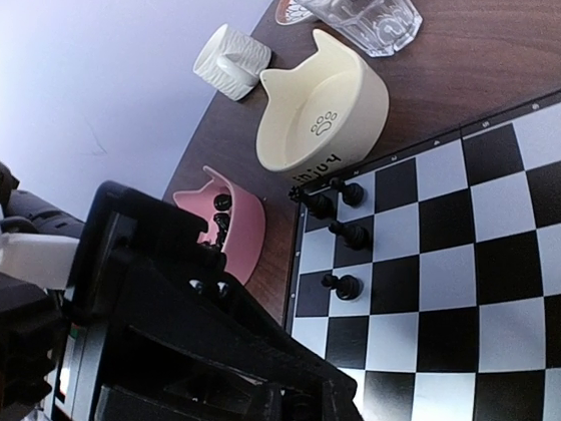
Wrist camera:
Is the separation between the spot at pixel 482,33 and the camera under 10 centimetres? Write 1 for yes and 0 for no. 0
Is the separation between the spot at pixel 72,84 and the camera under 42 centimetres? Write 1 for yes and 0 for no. 0
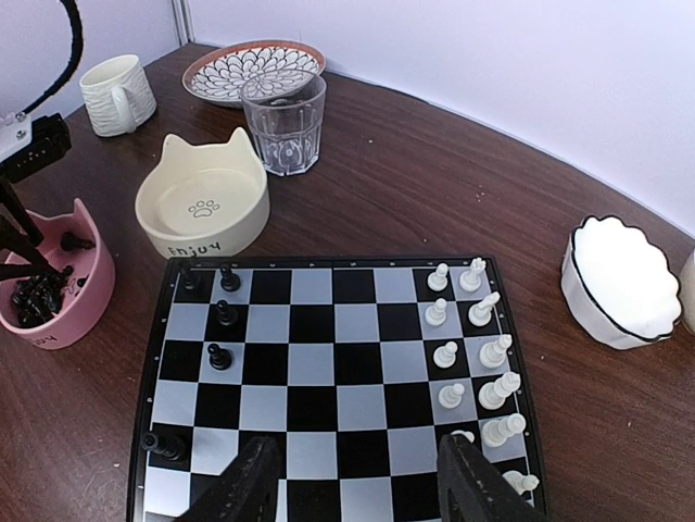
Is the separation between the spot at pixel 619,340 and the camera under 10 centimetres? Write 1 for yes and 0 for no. 0
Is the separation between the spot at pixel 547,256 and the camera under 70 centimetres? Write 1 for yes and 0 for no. 1
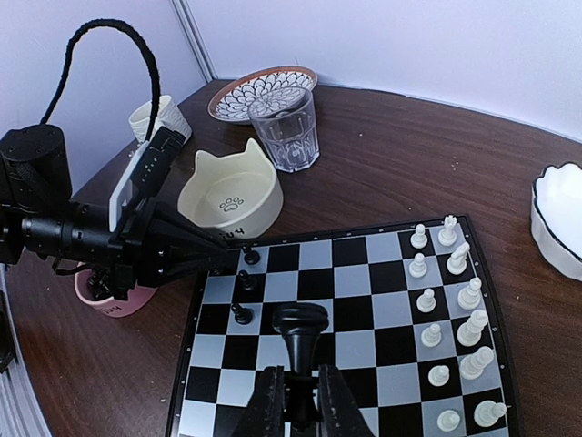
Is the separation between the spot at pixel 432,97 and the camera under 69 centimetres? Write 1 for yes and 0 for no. 1
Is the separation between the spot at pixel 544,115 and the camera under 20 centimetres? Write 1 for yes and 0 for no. 0
